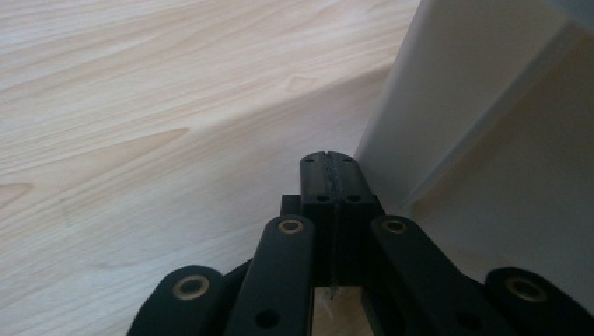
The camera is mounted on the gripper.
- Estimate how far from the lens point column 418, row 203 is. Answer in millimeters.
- 112 millimeters.
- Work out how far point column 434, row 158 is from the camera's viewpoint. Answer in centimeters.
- 9.1 centimeters.
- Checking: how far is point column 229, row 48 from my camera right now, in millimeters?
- 203 millimeters.
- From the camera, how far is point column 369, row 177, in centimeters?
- 13.4 centimeters.
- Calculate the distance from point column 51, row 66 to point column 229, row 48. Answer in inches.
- 4.1 inches.
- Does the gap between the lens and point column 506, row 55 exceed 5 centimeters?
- Yes.
